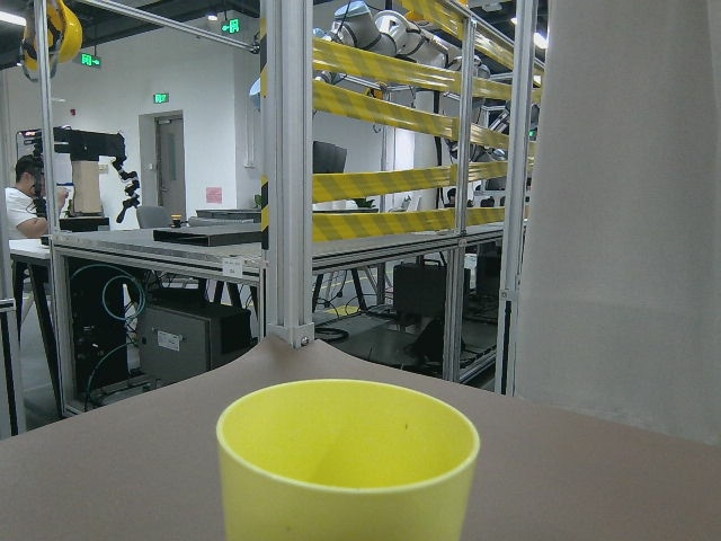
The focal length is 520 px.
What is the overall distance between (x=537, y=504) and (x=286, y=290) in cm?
40.1

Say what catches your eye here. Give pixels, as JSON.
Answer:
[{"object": "yellow cup", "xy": [348, 462]}]

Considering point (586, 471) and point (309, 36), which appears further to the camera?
point (309, 36)

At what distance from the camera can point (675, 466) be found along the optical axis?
1.164 feet

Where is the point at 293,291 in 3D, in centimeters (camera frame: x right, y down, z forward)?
(-8.2, 2.3, 64.1)

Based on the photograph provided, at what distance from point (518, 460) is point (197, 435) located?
0.236 metres

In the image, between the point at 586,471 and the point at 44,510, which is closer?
the point at 44,510

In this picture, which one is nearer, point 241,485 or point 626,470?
point 241,485

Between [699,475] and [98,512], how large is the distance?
0.376 m

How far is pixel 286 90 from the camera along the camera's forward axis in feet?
2.015

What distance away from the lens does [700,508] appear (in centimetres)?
30.4

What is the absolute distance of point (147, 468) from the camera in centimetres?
34.8

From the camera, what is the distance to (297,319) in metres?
0.644

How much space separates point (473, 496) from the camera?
1.043 feet

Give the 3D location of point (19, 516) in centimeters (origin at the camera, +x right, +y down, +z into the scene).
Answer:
(-19.2, 13.7, 29.2)

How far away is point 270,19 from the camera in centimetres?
60.9

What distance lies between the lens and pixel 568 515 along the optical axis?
0.299m

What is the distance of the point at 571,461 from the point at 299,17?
1.772 ft
